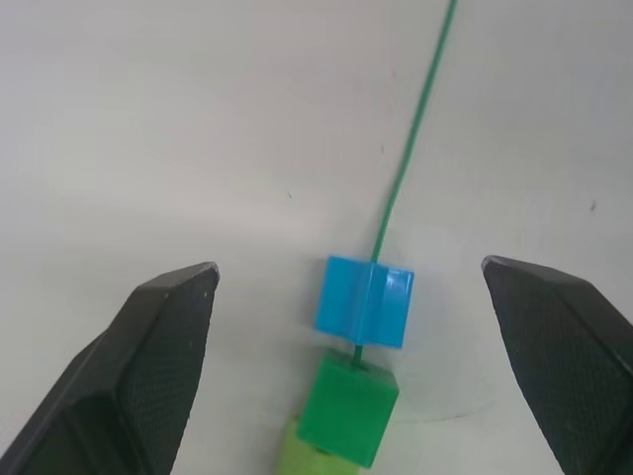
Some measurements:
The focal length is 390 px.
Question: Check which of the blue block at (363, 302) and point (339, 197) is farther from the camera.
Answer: point (339, 197)

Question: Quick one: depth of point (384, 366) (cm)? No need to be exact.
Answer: 16

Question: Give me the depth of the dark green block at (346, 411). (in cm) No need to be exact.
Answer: 13

